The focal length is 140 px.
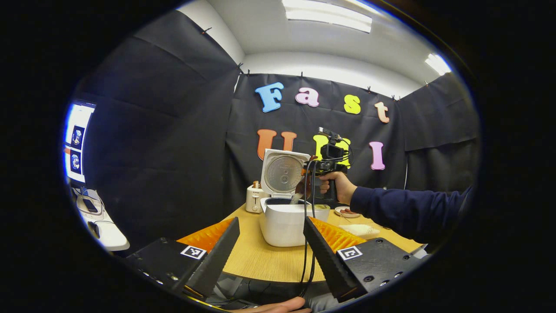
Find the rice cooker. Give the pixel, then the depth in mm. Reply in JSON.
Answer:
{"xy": [286, 219], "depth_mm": 366}

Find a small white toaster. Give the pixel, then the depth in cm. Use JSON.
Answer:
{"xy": [253, 198], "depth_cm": 71.4}

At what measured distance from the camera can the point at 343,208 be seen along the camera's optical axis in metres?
0.873

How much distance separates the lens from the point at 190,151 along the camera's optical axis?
2.357 feet

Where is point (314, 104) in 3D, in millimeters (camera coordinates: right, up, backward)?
(328, 548, -1122)

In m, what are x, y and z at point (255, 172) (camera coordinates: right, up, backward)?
(-0.167, -0.119, -1.034)

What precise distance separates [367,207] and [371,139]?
1056 mm

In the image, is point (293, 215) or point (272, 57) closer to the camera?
point (293, 215)

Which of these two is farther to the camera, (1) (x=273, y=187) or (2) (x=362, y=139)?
(2) (x=362, y=139)

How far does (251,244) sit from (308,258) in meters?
0.199

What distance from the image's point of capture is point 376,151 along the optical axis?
103.0 cm

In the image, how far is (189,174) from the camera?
28.42 inches

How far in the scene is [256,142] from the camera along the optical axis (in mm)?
1074

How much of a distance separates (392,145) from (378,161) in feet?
0.987

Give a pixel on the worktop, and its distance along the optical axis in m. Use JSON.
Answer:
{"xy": [260, 261], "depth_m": 0.295}

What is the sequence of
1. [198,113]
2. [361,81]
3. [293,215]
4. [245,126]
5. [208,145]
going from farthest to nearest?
[361,81] → [245,126] → [208,145] → [198,113] → [293,215]

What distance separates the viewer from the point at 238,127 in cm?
105.8

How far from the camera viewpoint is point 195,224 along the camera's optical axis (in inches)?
28.50

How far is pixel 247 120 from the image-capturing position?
1.084m

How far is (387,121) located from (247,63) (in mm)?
2058
